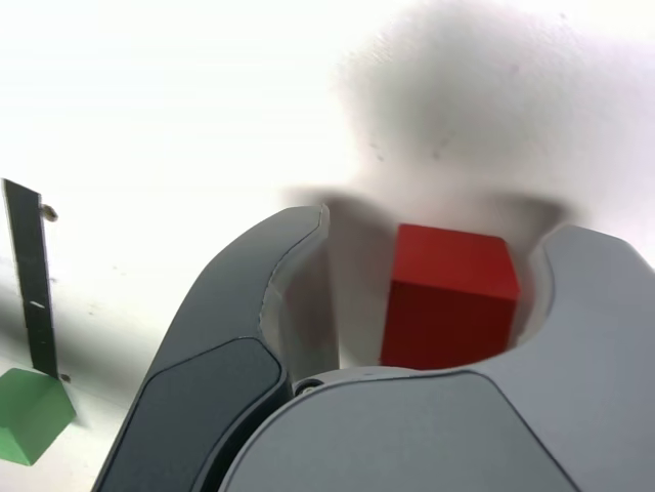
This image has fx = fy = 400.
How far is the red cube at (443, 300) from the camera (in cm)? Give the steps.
Real size: about 3.7 cm
Edge pixels: (389, 293), (515, 310)
Size in the image = sqrt((515 - 389)^2 + (310 - 293)^2) = 127 px
Depth = focal length * real size / size in the image = 400 * 3.7 / 127 = 11.7 cm
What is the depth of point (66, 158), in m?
0.178
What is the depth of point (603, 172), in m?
0.132
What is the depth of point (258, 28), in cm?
13.4
